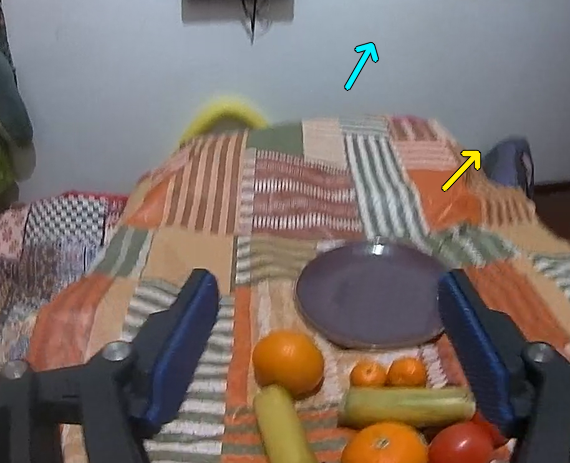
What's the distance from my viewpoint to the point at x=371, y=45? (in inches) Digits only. 52.6
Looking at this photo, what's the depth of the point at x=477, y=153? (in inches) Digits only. 65.0
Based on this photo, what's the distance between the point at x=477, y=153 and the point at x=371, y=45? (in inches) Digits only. 30.0
